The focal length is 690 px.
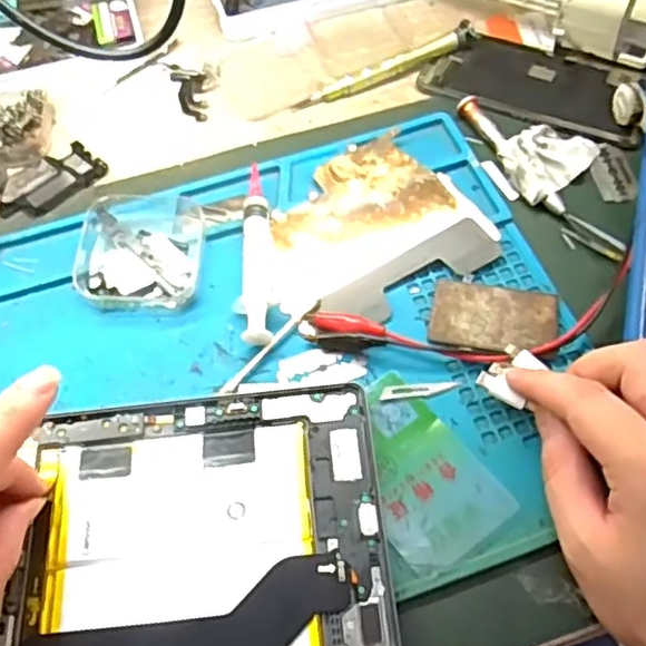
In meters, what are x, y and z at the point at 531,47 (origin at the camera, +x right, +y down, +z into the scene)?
(0.136, -0.179, 0.456)

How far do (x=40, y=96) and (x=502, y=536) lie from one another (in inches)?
14.52

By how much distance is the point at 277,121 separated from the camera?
43.1 centimetres

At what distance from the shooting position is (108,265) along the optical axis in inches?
14.29

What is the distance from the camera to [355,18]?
47.8 cm

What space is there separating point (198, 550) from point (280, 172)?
216 mm

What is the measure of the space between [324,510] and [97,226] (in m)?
0.195

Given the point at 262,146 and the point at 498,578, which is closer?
the point at 498,578

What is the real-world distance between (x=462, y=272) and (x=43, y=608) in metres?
0.246

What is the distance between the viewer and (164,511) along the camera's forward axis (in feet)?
0.973

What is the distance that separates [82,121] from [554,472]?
347 millimetres

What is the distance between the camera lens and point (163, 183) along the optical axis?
407mm

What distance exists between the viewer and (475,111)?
0.409 m

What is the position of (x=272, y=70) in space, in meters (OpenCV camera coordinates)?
(-0.033, -0.163, 0.453)

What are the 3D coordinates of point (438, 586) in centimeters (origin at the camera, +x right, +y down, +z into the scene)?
(4.7, 10.7, 27.9)

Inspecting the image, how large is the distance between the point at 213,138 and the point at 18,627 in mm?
284

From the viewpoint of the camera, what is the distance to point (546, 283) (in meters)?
0.352

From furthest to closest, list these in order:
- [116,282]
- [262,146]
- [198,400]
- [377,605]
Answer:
[262,146], [116,282], [198,400], [377,605]

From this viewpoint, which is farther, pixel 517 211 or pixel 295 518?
pixel 517 211

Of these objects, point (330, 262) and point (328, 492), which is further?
point (330, 262)

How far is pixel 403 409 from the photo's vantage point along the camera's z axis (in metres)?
0.321

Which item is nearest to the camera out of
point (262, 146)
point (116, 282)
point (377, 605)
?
point (377, 605)

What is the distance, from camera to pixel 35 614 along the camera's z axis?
276 millimetres
